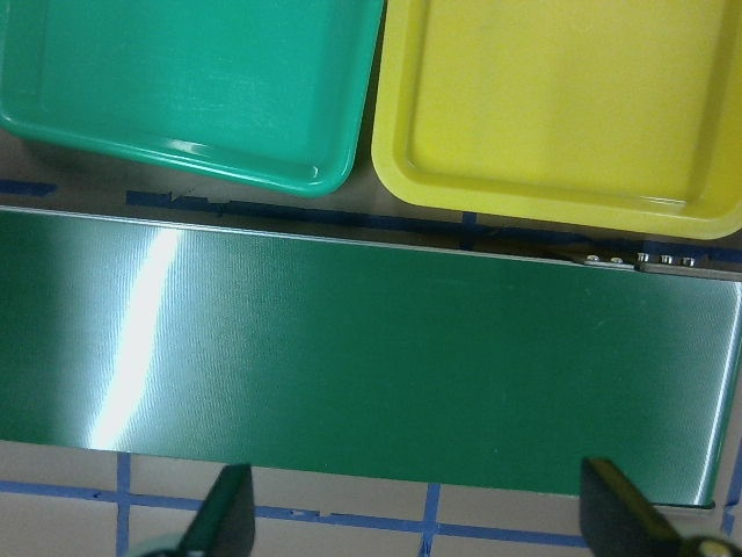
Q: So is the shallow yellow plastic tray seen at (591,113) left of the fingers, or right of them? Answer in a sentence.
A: Compared with the jaws, the shallow yellow plastic tray seen at (591,113) is off to the right.
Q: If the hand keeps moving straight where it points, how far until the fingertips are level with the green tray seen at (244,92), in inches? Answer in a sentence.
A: The remaining forward travel before the fingers are even with the green tray seen at (244,92) is 9.1 in.
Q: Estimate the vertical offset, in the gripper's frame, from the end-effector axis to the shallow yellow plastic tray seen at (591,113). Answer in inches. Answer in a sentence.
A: The gripper's vertical error to the shallow yellow plastic tray seen at (591,113), expressed in its own frame, is 5.8 in up.
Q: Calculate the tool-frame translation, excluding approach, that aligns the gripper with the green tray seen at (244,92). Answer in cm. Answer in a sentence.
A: Aligning the claw with the green tray seen at (244,92) in the end effector's frame takes 10.2 cm to the left and 16.2 cm up.
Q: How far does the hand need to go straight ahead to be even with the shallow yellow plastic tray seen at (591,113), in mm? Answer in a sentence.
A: The gripper's remaining advance to be level with the shallow yellow plastic tray seen at (591,113) is 230 mm.
